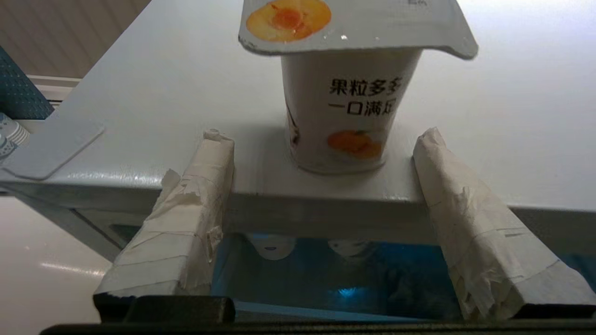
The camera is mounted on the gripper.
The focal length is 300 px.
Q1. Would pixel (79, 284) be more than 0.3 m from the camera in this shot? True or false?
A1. True

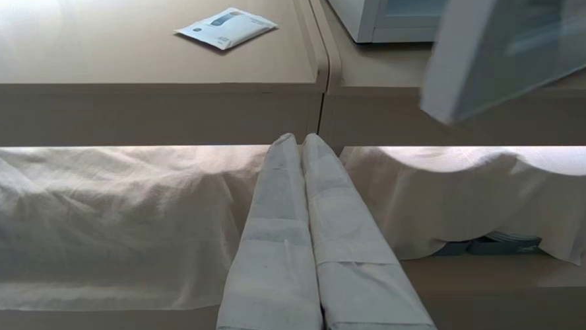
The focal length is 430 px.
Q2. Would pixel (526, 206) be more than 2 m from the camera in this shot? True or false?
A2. False

